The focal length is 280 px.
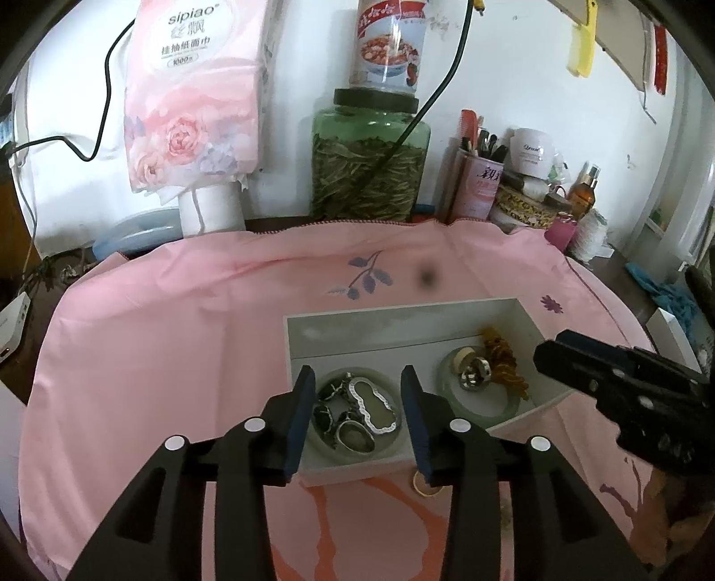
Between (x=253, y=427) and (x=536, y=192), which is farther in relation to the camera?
(x=536, y=192)

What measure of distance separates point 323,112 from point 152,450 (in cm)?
31.2

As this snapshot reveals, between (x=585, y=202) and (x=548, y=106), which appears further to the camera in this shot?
(x=585, y=202)

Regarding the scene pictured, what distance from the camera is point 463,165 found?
11.78 inches

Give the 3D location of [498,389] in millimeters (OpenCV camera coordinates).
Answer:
(110, 67, 188)

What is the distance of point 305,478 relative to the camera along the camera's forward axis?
11.6 centimetres

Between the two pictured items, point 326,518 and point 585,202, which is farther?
point 585,202

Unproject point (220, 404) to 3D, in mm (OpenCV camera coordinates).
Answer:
(-93, 68, 159)

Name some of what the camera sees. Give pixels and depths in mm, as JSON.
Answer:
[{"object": "white box", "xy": [401, 331], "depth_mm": 197}, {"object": "silver pendant", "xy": [372, 409], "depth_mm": 166}]

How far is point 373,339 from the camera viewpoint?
0.20 m

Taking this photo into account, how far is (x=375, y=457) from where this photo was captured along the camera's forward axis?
149mm

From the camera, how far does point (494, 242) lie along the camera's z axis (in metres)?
0.32

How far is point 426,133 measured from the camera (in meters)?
0.24

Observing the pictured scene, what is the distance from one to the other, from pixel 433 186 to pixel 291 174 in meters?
0.20

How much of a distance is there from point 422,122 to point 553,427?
307 millimetres

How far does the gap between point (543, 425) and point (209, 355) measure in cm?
26.6

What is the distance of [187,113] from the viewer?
0.15 metres

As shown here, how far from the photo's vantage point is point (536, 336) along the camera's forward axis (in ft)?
0.60
